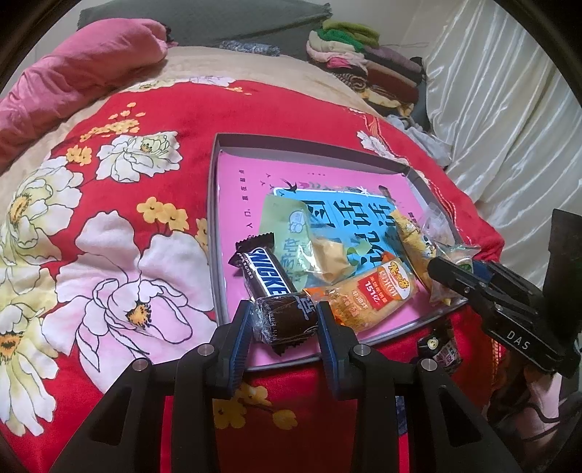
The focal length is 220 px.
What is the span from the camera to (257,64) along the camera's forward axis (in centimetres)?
72.6

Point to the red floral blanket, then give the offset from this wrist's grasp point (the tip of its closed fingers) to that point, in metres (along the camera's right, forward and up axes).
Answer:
(108, 204), offset (-0.141, 0.004, 0.071)

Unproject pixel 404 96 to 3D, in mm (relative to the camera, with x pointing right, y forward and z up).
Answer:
(934, 1291, 1207)

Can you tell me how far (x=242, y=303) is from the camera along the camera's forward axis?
0.367 ft

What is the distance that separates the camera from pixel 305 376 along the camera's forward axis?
0.120m

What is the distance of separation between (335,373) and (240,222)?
0.146 metres

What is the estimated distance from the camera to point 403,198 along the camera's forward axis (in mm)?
289

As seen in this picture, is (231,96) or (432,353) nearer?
(432,353)

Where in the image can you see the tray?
(218, 182)

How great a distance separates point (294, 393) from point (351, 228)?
0.163 meters

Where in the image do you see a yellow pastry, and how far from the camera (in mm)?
(309,244), 166 mm

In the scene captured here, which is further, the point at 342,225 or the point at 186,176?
the point at 342,225

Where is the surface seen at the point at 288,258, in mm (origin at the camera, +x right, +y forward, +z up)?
(1, 167, -7)

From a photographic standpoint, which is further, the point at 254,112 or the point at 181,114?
the point at 254,112

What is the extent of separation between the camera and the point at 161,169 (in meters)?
0.176

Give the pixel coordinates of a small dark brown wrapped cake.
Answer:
(287, 317)

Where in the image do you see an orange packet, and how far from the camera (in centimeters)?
(367, 295), 14.8 centimeters

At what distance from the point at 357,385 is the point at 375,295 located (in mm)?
96

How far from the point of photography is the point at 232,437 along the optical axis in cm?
9.2

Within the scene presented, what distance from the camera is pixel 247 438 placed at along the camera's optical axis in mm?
95

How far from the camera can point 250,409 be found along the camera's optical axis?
0.107m

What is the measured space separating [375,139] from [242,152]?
0.347 metres
